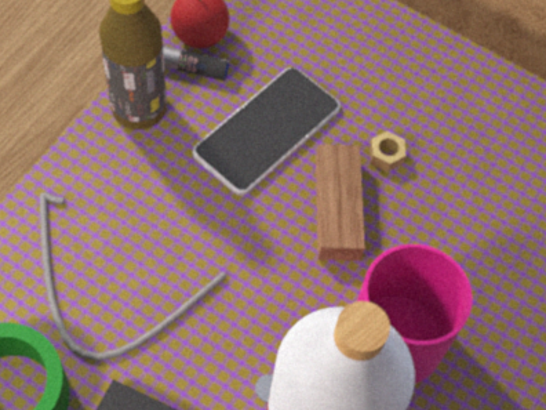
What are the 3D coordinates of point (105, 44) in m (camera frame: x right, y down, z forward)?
(-0.148, -0.141, 0.851)

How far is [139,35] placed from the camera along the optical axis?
83.9 centimetres

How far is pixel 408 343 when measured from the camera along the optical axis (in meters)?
0.750

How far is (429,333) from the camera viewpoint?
865 mm

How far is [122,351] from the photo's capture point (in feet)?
2.746

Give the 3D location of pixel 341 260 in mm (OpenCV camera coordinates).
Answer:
(64, 52, 898)

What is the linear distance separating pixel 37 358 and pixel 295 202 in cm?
28.2

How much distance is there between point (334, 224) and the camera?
88.6cm

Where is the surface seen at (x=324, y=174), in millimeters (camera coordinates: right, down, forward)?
(49, -29, 911)

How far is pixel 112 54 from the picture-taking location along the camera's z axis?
0.855 meters

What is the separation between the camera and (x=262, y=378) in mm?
837

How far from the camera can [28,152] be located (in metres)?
1.672

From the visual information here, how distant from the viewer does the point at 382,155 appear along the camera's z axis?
3.074ft

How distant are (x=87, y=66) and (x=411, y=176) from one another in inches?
38.30
